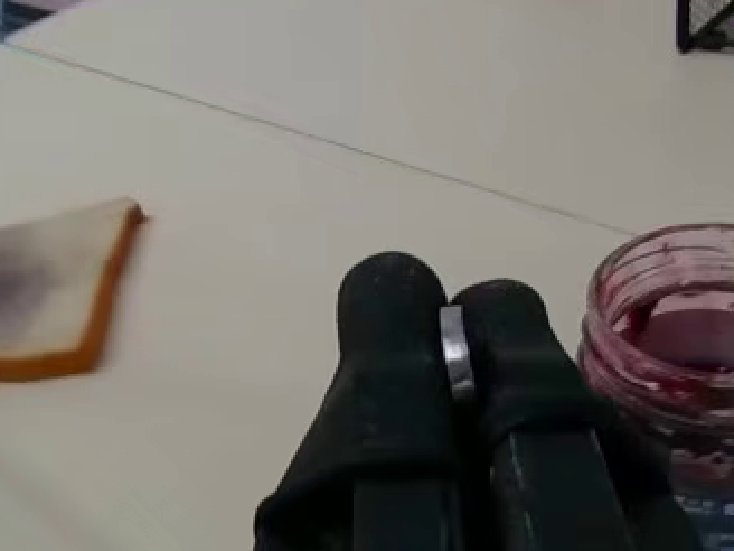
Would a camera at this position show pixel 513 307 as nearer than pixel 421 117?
Yes

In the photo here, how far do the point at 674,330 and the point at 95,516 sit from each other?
0.182m

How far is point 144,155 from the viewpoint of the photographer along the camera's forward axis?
46.7 cm

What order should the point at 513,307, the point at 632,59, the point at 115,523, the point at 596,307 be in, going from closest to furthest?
the point at 513,307, the point at 596,307, the point at 115,523, the point at 632,59

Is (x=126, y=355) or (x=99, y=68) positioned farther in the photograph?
(x=99, y=68)

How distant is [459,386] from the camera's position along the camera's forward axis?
8.3 cm

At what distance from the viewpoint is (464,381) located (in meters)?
0.083

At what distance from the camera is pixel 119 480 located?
0.283m

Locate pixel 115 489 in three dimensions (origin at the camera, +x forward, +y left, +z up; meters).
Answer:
(0.280, 0.080, -0.068)

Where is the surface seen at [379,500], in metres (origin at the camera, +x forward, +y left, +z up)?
(0.065, -0.001, -0.016)

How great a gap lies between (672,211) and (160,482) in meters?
0.214

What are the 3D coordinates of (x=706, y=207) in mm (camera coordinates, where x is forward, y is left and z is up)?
(341, -131, 26)

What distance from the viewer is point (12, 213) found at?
1.452 ft

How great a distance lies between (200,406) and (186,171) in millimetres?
174

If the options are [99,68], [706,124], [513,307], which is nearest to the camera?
[513,307]

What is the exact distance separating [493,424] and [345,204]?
320 millimetres

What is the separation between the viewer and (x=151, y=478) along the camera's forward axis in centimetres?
28.2

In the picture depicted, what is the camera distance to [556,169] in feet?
1.256

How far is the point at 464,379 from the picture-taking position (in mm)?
83

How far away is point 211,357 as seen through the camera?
1.062 feet

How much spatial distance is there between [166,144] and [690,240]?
334 millimetres

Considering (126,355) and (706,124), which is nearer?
(126,355)

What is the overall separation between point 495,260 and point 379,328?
0.255 meters
